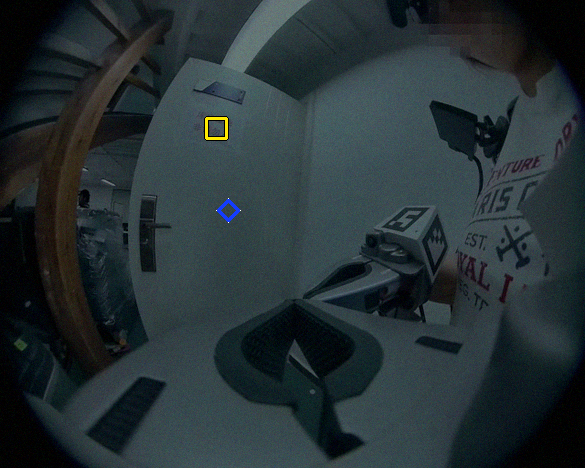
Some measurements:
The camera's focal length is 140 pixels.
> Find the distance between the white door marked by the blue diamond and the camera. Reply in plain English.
The white door marked by the blue diamond has a depth from the camera of 65.3 cm.
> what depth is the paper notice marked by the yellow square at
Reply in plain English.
The camera sees the paper notice marked by the yellow square at a depth of 55.4 cm.
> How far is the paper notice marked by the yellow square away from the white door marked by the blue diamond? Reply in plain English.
The distance separating the paper notice marked by the yellow square and the white door marked by the blue diamond is roughly 44.3 cm.
